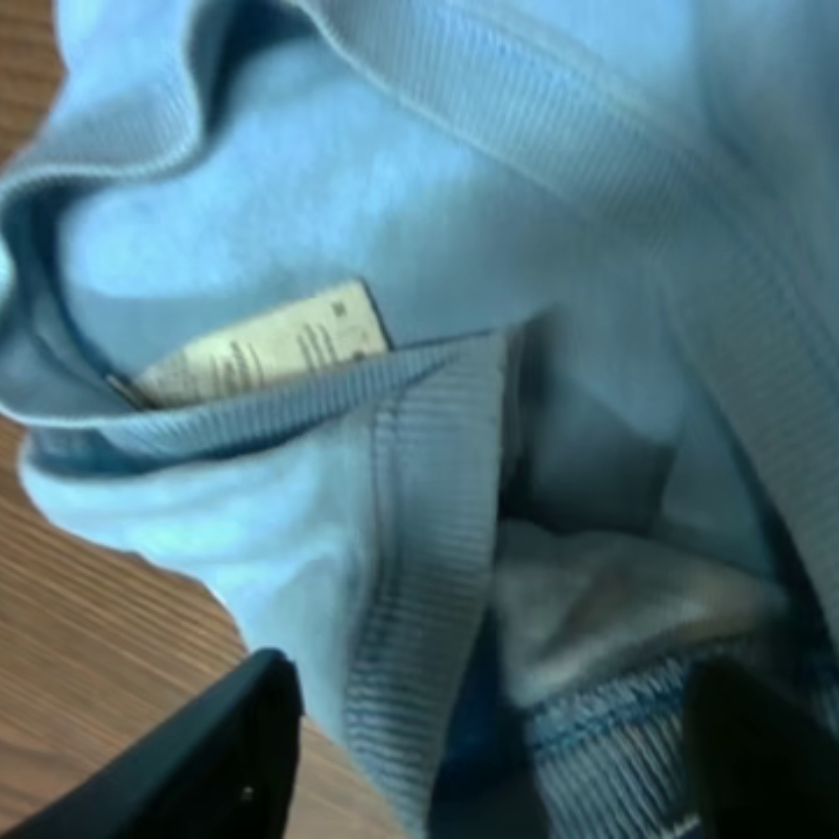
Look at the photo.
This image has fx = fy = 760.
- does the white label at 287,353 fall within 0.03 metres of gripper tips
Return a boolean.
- False
